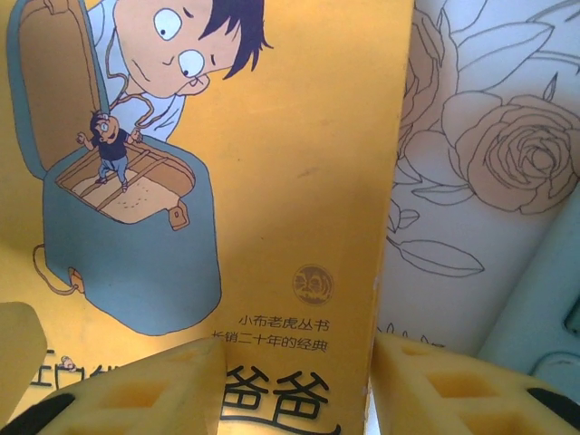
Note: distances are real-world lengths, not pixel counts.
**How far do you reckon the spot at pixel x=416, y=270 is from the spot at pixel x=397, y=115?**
4cm

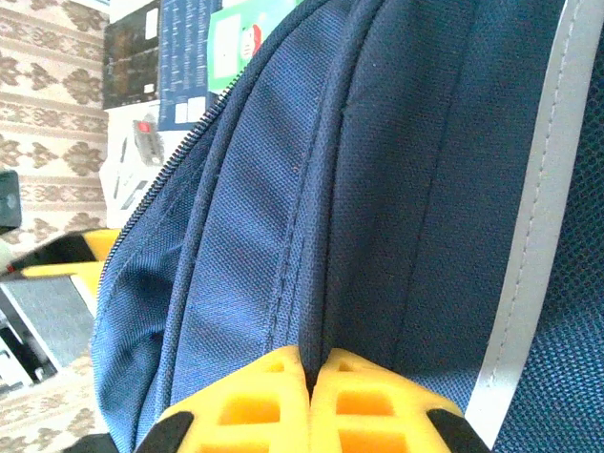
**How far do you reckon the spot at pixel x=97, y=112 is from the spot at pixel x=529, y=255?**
84cm

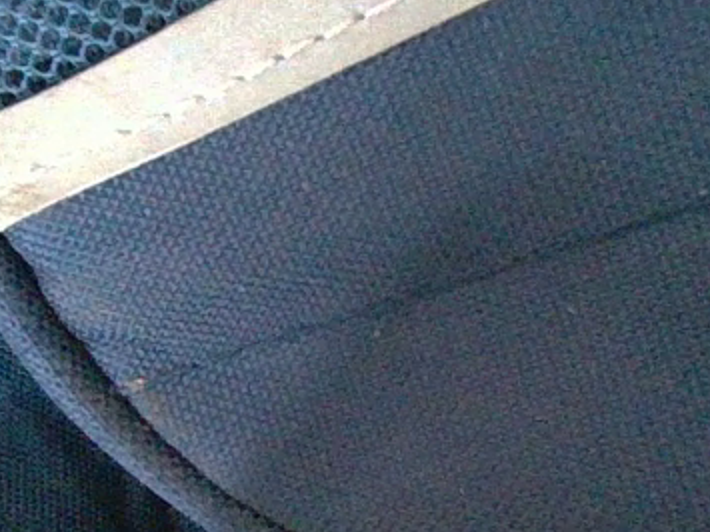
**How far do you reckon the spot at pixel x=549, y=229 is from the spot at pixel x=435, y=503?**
3cm

